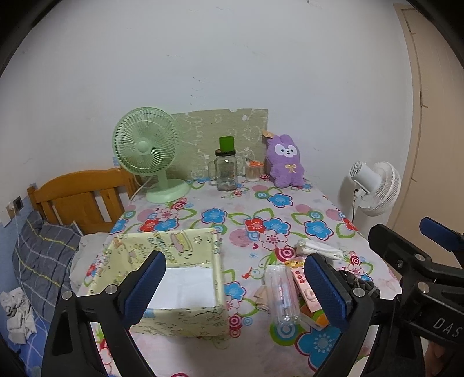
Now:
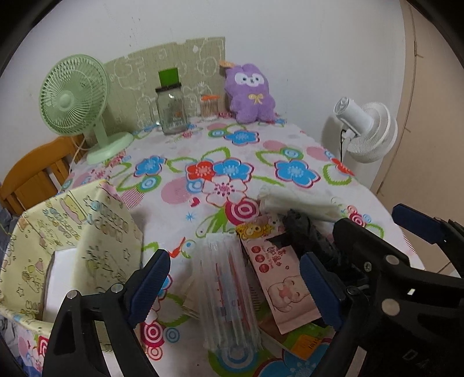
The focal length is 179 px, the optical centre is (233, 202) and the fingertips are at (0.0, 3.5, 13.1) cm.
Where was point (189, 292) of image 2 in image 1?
[262, 295]
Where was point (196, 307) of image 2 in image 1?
[266, 302]
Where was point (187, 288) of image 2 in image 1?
[259, 293]
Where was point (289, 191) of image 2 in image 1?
[314, 242]
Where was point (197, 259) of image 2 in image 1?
[266, 277]
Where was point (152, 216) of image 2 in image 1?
[226, 253]
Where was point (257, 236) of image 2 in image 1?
[297, 266]
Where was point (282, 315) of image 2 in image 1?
[311, 303]
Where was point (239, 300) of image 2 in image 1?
[290, 296]
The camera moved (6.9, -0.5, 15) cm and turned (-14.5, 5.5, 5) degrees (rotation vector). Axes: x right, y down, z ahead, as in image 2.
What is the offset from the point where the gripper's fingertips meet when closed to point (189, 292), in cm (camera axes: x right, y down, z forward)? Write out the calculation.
Match in image 1: (262, 295)
Lens distortion: too large to triangulate
Depth by eye ≈ 14.5 cm
Right of the camera ≈ -4.0 cm
Down from the camera ≈ 8.2 cm
Offset = (right, down, depth) - fingertips = (-4.0, 8.2, 14.5) - (0.0, 3.5, 13.1) = (-4.0, 4.7, 1.4) cm
Between the fingers? no
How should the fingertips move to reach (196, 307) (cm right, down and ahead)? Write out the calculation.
Match in image 1: (266, 302)
Lens distortion: too large to triangulate
Depth by eye ≈ 13.6 cm
Right of the camera ≈ -3.3 cm
Down from the camera ≈ 9.3 cm
Offset = (right, down, depth) - fingertips = (-3.3, 9.3, 13.6) - (0.0, 3.5, 13.1) = (-3.3, 5.8, 0.5) cm
Between the fingers? no
